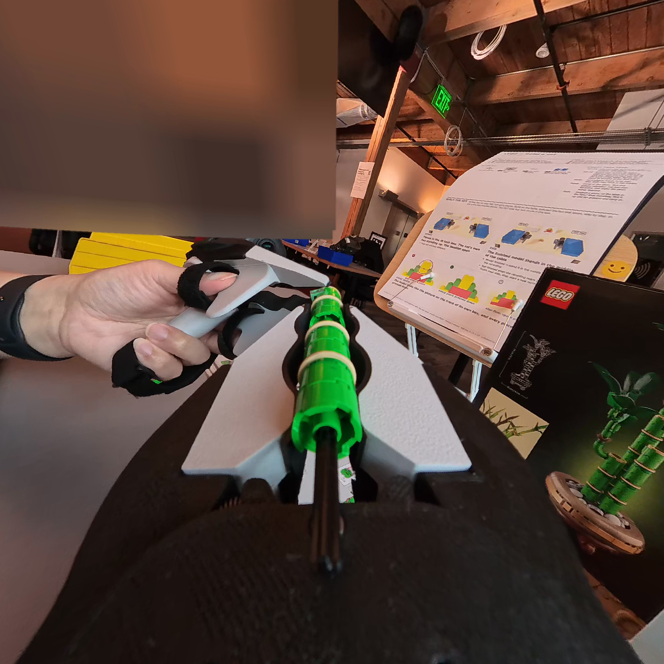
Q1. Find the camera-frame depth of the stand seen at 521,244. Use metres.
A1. 0.433 m

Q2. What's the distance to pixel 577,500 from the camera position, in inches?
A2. 9.9 in

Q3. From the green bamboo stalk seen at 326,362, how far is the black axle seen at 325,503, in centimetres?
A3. 3.6 cm

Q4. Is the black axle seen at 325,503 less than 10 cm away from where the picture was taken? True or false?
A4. True

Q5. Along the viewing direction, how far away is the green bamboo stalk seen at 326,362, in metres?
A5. 0.080 m

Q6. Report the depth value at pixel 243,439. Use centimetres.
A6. 7.0 cm

